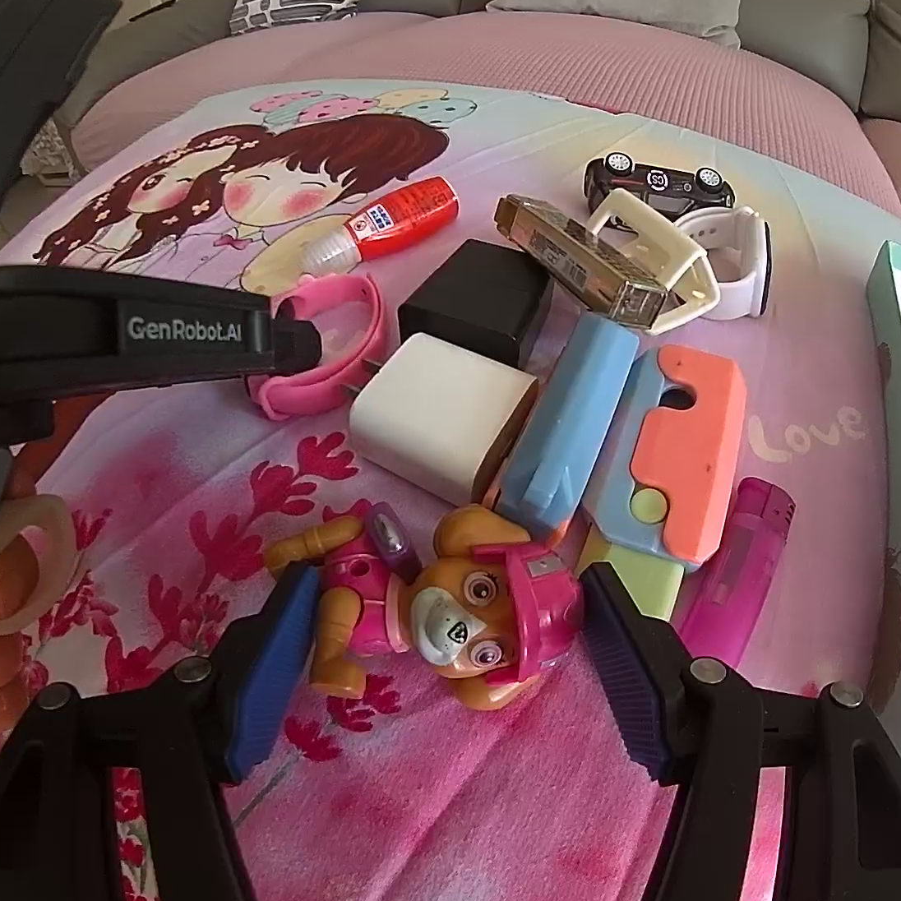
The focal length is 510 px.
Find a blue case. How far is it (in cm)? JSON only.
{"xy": [556, 453], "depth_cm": 11.9}
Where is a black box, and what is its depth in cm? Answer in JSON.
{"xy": [487, 301], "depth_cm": 16.1}
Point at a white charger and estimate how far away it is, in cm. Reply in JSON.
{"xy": [441, 416], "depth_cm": 13.9}
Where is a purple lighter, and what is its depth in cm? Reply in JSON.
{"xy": [720, 620], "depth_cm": 11.3}
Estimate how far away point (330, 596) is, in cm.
10.9
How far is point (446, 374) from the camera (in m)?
0.15
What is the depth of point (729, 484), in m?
0.13
